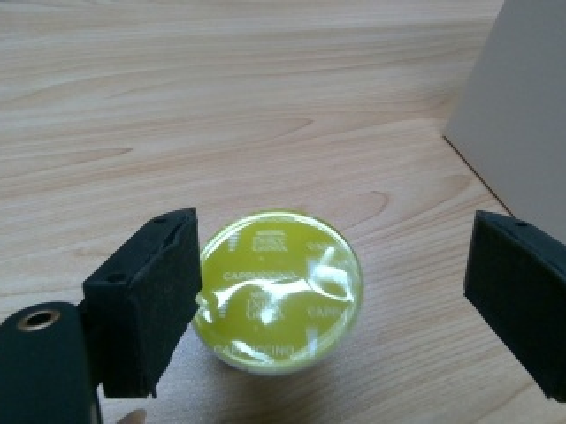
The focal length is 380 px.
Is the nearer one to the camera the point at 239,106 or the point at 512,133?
the point at 512,133

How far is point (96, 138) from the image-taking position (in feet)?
0.648

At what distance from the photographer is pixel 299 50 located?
0.874ft

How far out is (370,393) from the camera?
0.428 feet

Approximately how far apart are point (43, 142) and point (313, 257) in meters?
0.163

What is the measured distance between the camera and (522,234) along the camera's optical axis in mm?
81

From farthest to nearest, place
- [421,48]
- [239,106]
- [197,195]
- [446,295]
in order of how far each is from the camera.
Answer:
[421,48]
[239,106]
[197,195]
[446,295]

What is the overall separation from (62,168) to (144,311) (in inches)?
5.68

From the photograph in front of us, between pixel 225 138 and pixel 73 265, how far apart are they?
9.5 cm

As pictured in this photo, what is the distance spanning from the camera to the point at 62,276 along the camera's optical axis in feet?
0.491

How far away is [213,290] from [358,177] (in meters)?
0.116

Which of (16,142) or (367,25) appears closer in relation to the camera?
(16,142)

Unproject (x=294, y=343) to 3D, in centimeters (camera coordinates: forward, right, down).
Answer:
(9.4, 0.3, 3.2)

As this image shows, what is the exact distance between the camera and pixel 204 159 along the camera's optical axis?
19.4 centimetres

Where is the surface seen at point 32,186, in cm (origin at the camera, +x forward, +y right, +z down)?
(17.5, -11.3, -1.2)

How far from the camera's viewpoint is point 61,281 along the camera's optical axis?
14.8cm

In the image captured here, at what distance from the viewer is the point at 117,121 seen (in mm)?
207

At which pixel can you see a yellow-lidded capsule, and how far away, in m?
(280,294), 0.099 m
